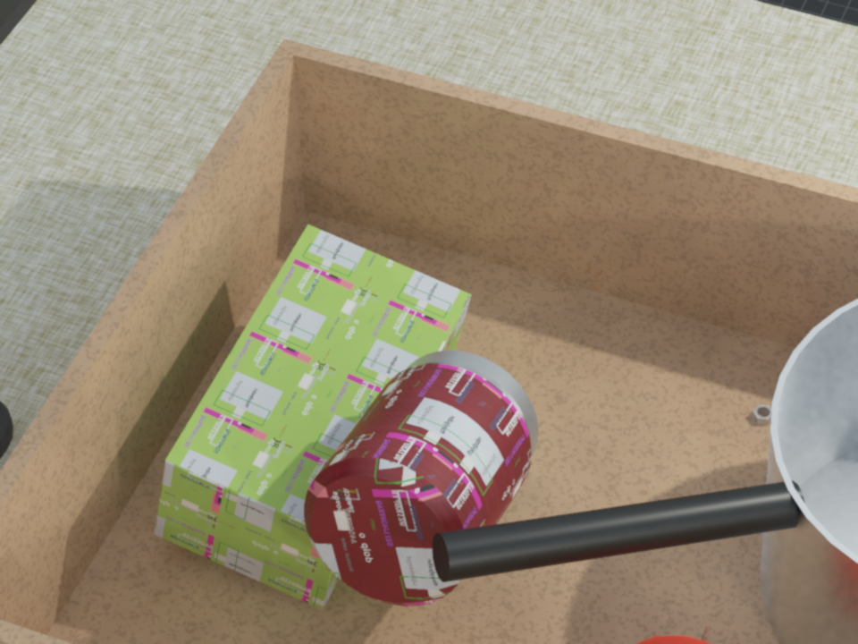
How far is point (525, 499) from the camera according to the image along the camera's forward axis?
1362mm

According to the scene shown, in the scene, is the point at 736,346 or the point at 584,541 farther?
the point at 736,346

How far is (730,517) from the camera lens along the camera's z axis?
3.948ft

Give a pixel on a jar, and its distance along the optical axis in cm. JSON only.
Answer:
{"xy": [421, 474], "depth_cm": 119.2}

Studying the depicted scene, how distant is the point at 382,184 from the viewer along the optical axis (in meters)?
1.463

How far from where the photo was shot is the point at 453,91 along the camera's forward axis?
1.395 metres

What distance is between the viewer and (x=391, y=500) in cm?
119.7

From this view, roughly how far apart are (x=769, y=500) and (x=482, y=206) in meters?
0.300

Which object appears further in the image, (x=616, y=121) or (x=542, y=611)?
(x=616, y=121)

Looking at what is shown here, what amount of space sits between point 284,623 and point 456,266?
25.3cm

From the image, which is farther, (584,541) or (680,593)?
(680,593)

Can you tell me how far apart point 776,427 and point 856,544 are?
4.83 inches

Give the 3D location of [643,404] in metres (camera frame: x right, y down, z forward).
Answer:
(0.112, 0.043, 1.403)

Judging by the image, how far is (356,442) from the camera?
1.216 metres

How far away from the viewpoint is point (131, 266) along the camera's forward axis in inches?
58.39

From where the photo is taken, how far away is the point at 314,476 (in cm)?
128.7

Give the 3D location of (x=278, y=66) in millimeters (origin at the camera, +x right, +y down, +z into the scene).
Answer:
(-79, -134, 1411)

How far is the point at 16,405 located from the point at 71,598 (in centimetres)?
13.5
